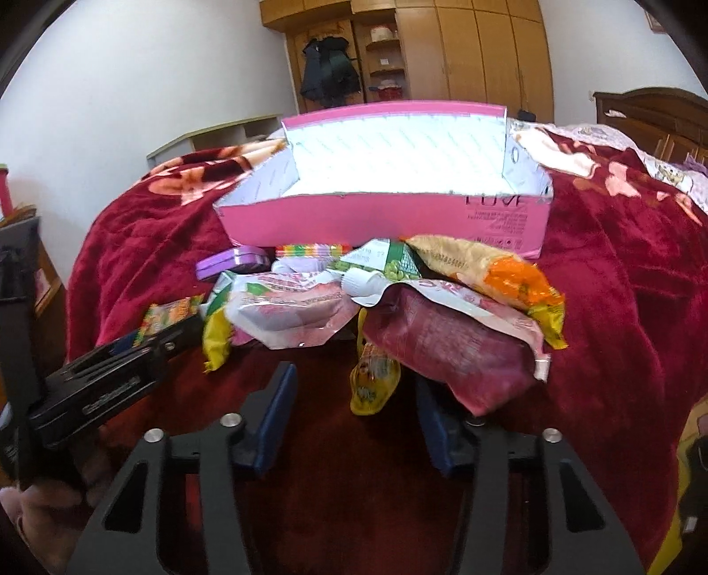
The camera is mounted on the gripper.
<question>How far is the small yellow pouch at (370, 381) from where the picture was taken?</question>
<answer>around 11.3 centimeters</answer>
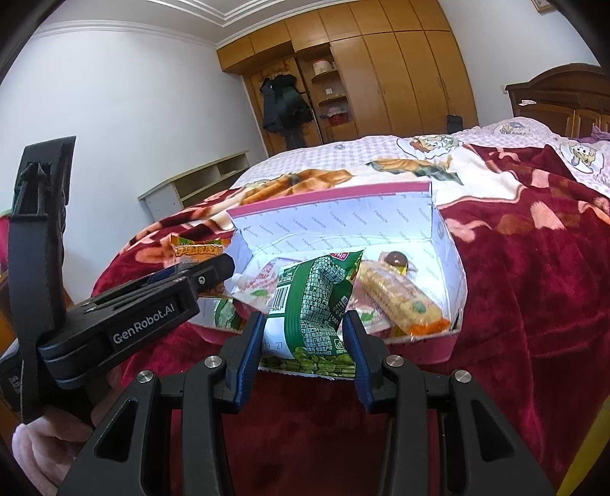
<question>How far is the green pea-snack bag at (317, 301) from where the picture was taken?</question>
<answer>around 10.1 centimeters</answer>
